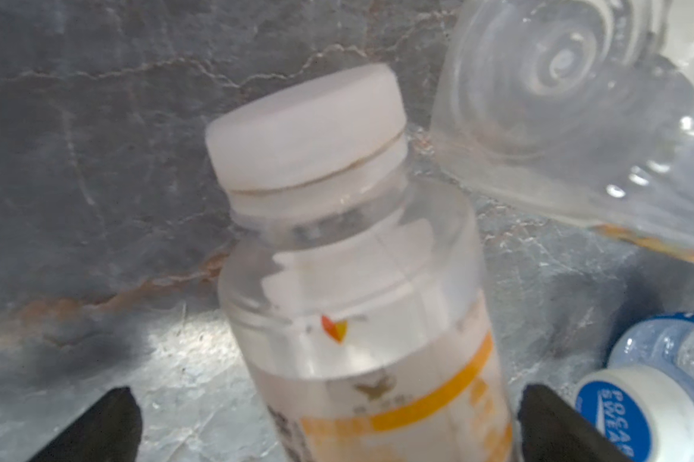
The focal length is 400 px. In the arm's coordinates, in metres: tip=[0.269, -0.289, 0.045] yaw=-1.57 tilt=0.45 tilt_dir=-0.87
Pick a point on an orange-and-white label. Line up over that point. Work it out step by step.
Orange-and-white label: pixel (397, 438)
Spot straight below the gripper: (316, 417)
Gap right in the picture ≈ 0.006 m
Gap up in the picture ≈ 0.013 m, ignoring height (the point only appears below the landing spot because of the viewpoint)
Picture right, in the arm's axes = (cos(yaw), sin(yaw)) = (cos(-1.57), sin(-1.57)) = (0.001, -1.000)
Picture up, in the arm's axes = (-sin(yaw), cos(yaw)) = (1.000, 0.001)
Move = gap right × picture right + gap up × picture up = 0.006 × (0.001, -1.000) + 0.013 × (1.000, 0.001) = (0.013, -0.006) m
Target = tip + move = (0.269, -0.289) + (0.013, -0.006) = (0.282, -0.295) m
Length of the move = √(0.013² + (-0.006)²) = 0.014 m
Lined up before moving (within 0.02 m)? 0.014 < 0.02, so yes
